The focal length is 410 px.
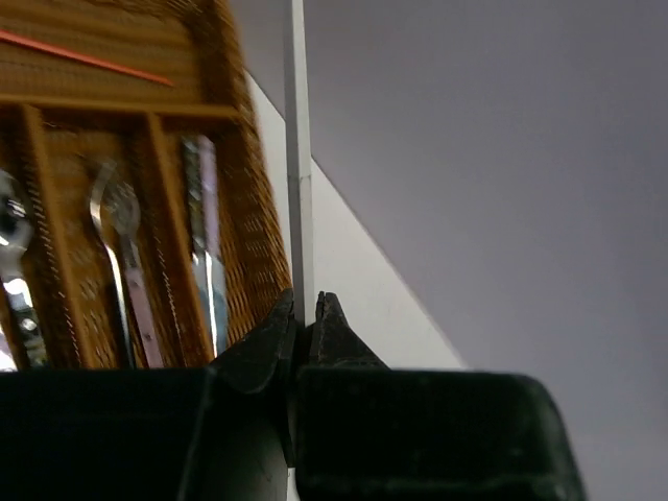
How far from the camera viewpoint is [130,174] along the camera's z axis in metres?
0.35

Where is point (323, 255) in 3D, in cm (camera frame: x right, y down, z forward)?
(-0.4, 0.1, 55.7)

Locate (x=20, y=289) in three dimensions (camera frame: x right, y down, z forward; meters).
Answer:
(-0.220, 0.025, 0.291)

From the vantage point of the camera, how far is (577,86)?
14.17 inches

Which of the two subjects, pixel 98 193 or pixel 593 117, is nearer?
pixel 98 193

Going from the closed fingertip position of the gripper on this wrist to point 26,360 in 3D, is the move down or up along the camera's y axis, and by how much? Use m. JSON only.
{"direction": "down", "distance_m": 0.059}

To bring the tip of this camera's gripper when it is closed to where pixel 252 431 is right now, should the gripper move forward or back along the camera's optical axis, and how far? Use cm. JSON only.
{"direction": "back", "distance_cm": 9.5}

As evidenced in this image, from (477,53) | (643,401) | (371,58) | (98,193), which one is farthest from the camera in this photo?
(643,401)

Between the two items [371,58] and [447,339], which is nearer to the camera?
[371,58]

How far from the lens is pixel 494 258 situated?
1.906ft

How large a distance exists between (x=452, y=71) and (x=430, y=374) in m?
0.42

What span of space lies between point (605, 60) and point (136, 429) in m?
0.43

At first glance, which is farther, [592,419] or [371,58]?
[592,419]

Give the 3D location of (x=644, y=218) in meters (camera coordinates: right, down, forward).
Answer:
(0.346, -0.039, 0.440)

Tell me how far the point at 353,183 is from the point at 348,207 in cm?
5.0

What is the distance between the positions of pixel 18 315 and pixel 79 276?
4.9 cm

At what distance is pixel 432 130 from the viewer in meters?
0.45

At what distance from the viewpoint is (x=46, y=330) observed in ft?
0.98

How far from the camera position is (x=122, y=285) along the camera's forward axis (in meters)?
0.35

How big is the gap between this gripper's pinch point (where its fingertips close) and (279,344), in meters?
0.06

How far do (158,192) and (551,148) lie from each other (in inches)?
15.11

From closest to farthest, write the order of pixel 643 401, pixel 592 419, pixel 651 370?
pixel 651 370
pixel 643 401
pixel 592 419

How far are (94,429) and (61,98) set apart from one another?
0.32m

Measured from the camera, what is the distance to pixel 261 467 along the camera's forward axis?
6.7 cm

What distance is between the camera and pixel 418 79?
16.19 inches

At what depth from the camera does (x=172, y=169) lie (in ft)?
1.28

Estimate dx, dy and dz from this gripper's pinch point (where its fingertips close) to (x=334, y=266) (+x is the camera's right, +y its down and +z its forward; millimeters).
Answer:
(17, 0, 422)
